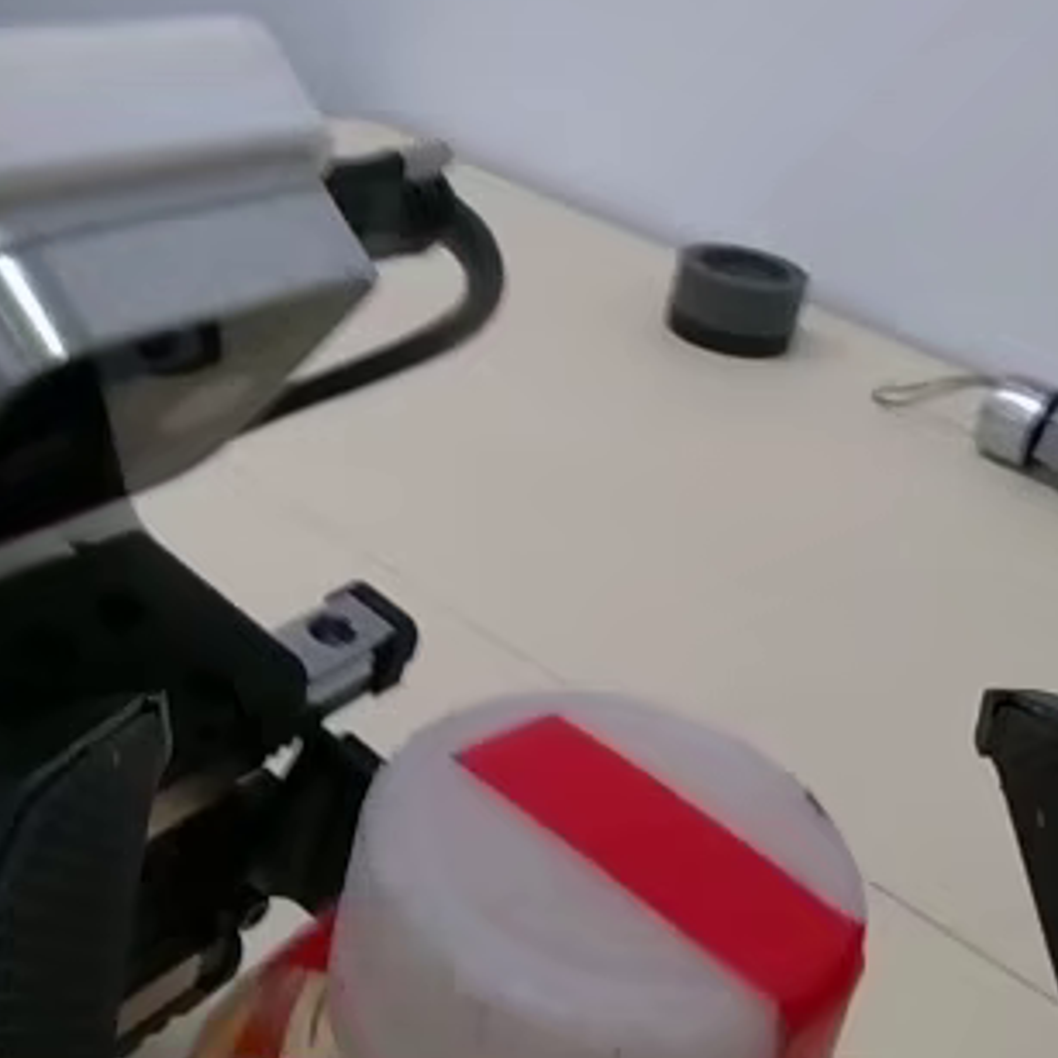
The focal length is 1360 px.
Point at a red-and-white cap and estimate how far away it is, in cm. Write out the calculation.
Pixel: (604, 914)
Edge pixels: (349, 886), (833, 1047)
Span in the image = √((833 - 349)² + (1047 - 886)²) = 510 px
Actual span ≈ 3.7 cm
Depth = focal length × actual span / span in the image = 1360 × 3.7 / 510 = 9.9 cm
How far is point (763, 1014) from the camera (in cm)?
9.3
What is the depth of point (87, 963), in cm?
8.4
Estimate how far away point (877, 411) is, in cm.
63.8
